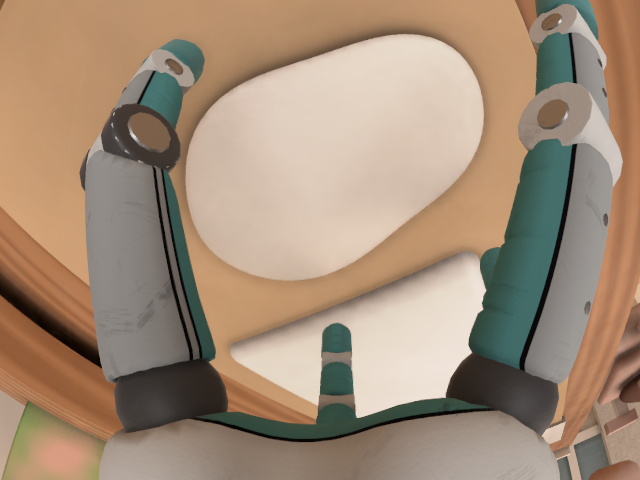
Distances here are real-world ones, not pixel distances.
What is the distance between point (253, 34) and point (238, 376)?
35.3 cm

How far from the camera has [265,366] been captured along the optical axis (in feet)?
1.007

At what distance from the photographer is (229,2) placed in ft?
0.394

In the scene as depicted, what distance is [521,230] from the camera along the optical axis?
4.5 cm

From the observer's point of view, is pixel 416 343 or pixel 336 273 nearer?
pixel 336 273

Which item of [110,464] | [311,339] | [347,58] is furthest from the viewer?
[311,339]

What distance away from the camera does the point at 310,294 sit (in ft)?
0.827

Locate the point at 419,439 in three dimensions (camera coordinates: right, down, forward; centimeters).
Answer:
(1.1, 2.2, 3.0)

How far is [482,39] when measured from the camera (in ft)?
0.414

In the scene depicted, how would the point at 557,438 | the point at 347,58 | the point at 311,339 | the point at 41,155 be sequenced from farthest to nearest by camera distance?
1. the point at 557,438
2. the point at 311,339
3. the point at 41,155
4. the point at 347,58

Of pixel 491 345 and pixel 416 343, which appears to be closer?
pixel 491 345

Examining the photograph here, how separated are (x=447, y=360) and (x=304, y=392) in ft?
0.537

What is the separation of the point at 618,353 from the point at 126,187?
4.280 feet

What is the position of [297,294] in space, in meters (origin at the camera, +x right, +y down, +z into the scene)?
(-0.018, 0.042, 0.253)

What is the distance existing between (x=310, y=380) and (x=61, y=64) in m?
0.348

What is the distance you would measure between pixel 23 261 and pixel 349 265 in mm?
359

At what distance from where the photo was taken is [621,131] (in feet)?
0.513

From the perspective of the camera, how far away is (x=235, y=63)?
0.141m

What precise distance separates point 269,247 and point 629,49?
271 millimetres

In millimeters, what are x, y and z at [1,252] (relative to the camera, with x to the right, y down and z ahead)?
(-377, 15, 258)

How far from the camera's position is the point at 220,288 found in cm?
25.1

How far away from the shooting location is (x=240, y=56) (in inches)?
5.45

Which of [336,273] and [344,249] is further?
[336,273]
